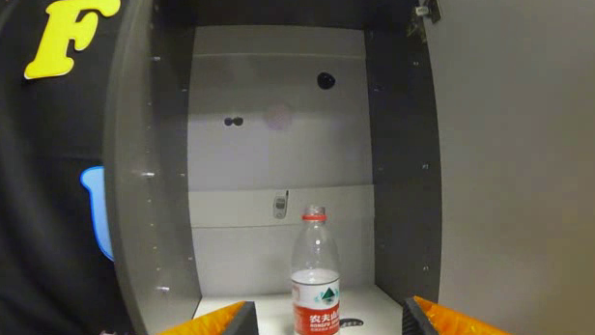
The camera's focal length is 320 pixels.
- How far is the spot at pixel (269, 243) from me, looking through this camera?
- 56.4 cm
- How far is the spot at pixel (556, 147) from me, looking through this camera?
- 17.1 cm
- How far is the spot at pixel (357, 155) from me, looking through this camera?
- 60.3 cm
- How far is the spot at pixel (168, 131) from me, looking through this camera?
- 43.6 cm
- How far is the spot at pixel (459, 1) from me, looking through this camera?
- 25.9 cm
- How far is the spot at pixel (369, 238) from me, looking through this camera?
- 59.7 cm
